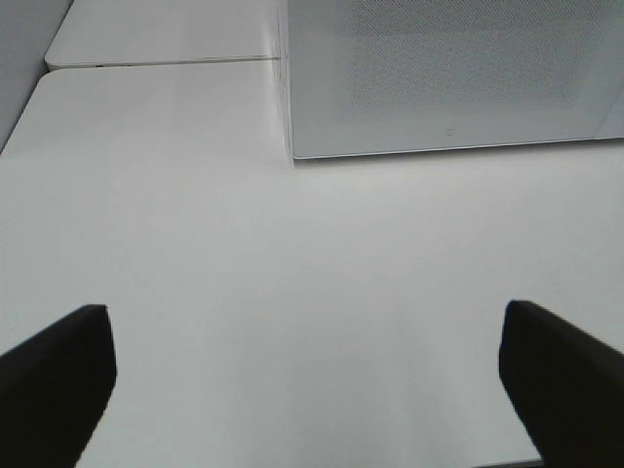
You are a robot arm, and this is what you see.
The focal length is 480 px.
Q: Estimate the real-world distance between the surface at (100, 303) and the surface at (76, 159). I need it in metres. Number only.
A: 0.208
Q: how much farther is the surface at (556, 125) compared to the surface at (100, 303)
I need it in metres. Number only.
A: 0.091
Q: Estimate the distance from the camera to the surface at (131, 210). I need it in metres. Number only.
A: 0.494
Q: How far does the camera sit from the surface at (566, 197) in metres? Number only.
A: 0.487
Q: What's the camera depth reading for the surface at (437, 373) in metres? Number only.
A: 0.371
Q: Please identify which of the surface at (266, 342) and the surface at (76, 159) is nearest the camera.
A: surface at (266, 342)
